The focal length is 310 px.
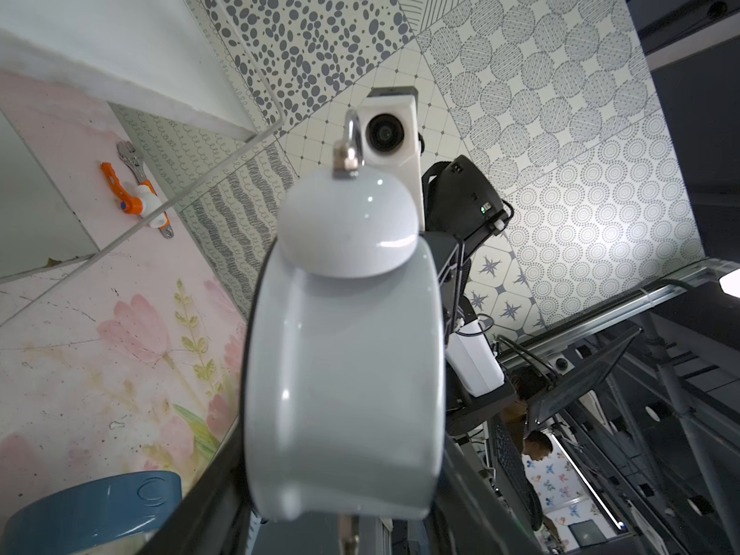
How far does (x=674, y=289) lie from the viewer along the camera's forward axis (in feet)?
2.422

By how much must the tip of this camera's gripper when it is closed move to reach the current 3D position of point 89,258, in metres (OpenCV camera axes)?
(-0.229, -0.064, 0.145)

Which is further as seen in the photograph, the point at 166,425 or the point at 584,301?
the point at 584,301

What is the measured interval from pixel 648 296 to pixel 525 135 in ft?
1.401

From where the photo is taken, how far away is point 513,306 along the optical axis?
77.4cm

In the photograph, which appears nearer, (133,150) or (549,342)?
(133,150)

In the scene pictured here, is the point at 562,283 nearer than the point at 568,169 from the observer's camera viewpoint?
No

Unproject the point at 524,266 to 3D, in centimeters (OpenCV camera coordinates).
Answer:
(34.4, -2.5, 74.5)

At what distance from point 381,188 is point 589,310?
0.865m

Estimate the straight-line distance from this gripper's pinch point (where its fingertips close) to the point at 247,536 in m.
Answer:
0.033

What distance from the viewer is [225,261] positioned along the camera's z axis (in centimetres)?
74.6

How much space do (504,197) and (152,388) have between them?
727 mm

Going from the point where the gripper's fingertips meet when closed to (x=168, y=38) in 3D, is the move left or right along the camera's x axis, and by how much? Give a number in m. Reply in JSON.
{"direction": "left", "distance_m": 0.094}

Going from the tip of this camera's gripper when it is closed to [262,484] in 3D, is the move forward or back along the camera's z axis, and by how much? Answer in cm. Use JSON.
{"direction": "back", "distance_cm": 2.6}

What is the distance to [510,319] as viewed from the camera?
0.785 metres

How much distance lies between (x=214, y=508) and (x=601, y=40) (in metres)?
0.859

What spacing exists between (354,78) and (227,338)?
1.861ft

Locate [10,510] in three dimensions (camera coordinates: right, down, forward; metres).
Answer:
(-0.310, 0.189, 0.240)

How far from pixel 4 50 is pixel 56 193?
240 millimetres

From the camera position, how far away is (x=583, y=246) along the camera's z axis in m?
0.734

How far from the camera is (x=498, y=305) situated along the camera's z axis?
0.774 metres

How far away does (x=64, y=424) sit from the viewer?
300 mm

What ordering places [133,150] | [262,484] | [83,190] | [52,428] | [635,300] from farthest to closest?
[635,300], [133,150], [83,190], [52,428], [262,484]

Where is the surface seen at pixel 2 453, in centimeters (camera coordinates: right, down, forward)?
(-33.1, 14.9, 24.9)

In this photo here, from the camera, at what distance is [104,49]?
0.306 ft

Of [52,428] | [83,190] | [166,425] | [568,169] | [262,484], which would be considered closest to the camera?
[262,484]

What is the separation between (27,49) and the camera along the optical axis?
0.221ft
